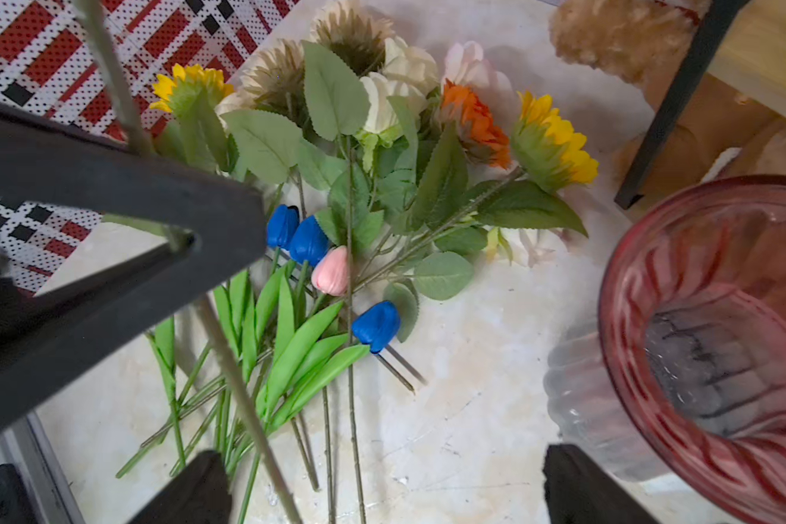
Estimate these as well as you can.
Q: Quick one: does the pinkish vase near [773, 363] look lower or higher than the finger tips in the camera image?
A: higher
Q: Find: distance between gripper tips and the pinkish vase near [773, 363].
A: 15.1 cm
